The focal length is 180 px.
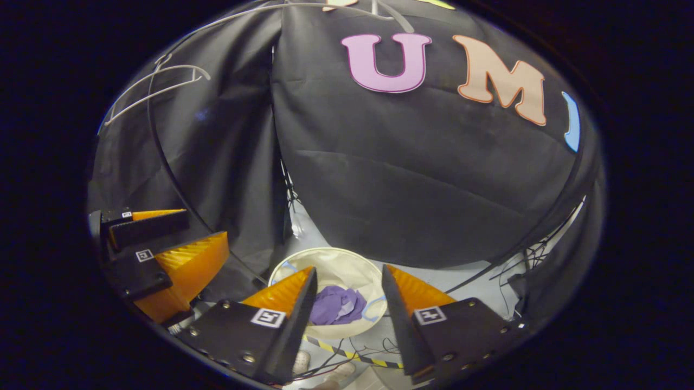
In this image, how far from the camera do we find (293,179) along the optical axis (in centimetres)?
72.8

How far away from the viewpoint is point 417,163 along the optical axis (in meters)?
0.511

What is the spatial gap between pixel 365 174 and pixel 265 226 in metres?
0.546

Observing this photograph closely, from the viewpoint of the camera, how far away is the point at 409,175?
544 mm

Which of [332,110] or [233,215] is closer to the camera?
[332,110]

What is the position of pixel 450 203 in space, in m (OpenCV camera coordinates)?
(0.359, 0.018, 0.536)

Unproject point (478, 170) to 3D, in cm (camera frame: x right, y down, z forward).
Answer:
(40.8, -10.2, 42.5)

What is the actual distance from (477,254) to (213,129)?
125.2cm

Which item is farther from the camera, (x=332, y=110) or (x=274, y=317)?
(x=332, y=110)

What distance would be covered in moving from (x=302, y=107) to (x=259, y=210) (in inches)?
20.67

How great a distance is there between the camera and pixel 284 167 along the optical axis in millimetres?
707

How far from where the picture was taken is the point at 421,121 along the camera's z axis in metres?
0.432

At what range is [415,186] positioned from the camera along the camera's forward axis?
55.8 centimetres

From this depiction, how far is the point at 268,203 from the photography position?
0.698 meters

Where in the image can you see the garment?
(336, 305)

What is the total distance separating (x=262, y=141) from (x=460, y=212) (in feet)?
2.694

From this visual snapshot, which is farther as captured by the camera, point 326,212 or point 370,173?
point 326,212

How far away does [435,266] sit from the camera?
2.535 feet
